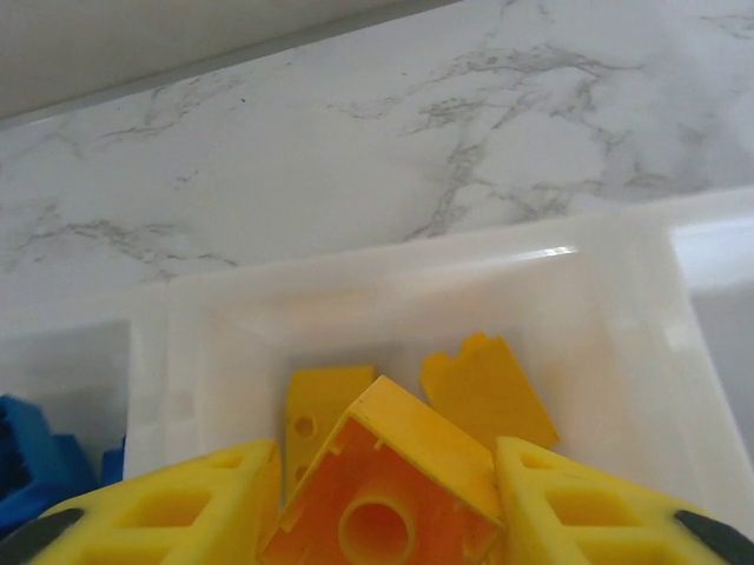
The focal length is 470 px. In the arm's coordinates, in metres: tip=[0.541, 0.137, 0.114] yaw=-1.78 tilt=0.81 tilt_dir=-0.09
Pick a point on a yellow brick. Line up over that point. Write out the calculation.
Yellow brick: pixel (407, 441)
Going straight down, the gripper lands at: (379, 465)
Offset right in the picture ≈ 0.006 m
Offset up in the picture ≈ 0.004 m
Picture right, in the arm's axes = (cos(yaw), sin(yaw)) = (cos(-1.78), sin(-1.78)) = (-0.208, -0.978)
Picture up, in the arm's axes = (-sin(yaw), cos(yaw)) = (0.978, -0.208)
Move = offset right × picture right + offset up × picture up = 0.006 × (-0.208, -0.978) + 0.004 × (0.978, -0.208) = (0.003, -0.007) m
New position = tip + move = (0.541, 0.137) + (0.003, -0.007) = (0.544, 0.130) m
Distance to move = √(0.003² + (-0.007)²) = 0.008 m
Already lined up (within 0.02 m)? 0.008 < 0.02, so yes
